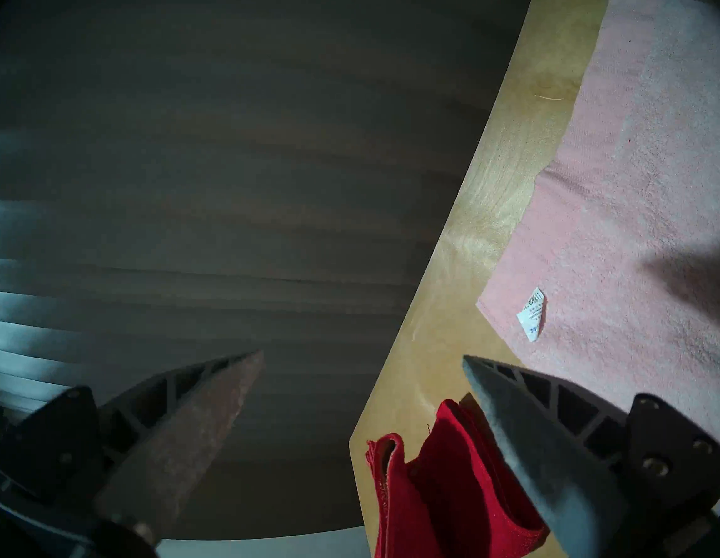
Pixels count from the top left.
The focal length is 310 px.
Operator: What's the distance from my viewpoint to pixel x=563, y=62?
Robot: ~9.0 inches
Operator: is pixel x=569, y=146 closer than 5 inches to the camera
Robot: no
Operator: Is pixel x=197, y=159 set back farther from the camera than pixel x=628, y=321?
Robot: yes
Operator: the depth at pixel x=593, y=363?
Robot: ~8.0 inches
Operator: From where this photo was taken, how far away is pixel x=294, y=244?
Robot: ~39.9 inches
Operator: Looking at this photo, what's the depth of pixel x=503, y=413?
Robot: ~3.3 inches
